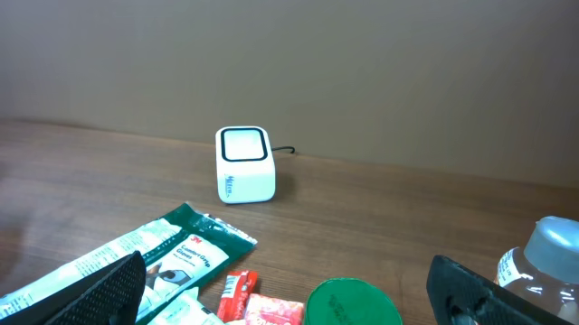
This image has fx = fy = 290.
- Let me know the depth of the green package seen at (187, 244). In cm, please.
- 35.4 centimeters
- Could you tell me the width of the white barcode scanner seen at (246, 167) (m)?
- 0.087 meters
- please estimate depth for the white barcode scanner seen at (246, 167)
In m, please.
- 0.446 meters
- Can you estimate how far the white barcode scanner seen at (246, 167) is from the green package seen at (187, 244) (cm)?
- 14.2 centimeters
